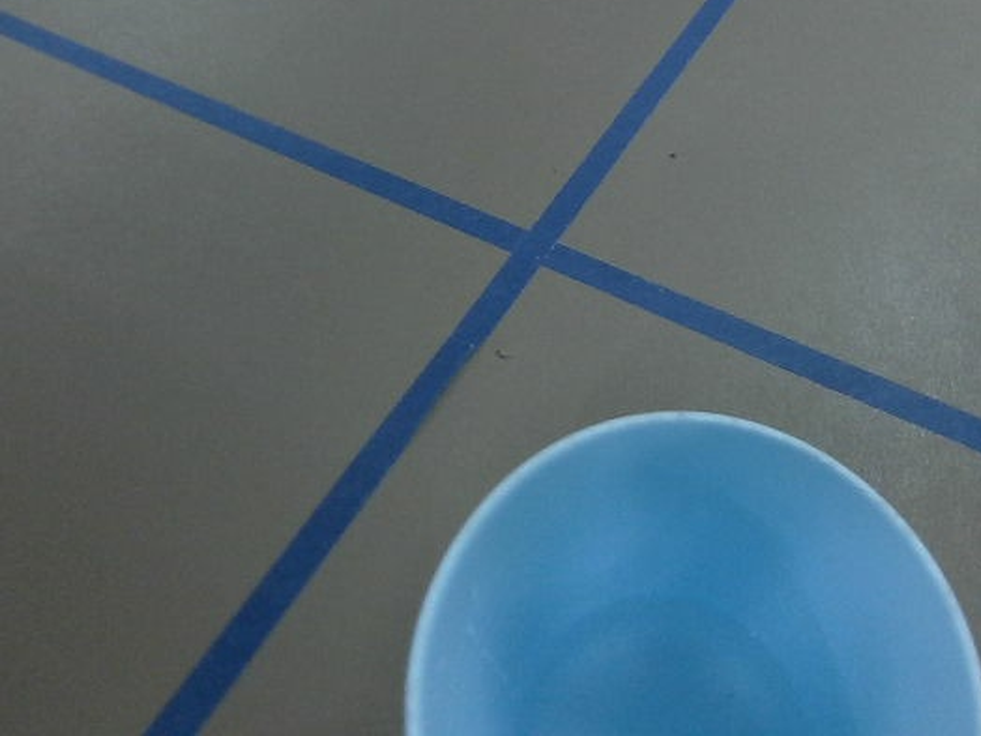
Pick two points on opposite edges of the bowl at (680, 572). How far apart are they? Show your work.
True span ≈ 7.3 cm
Edges: (437, 574), (940, 574)
Span in the image = 940 - 437 = 503 px
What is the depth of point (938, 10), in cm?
34.0
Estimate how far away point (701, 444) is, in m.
0.147
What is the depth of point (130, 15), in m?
0.330
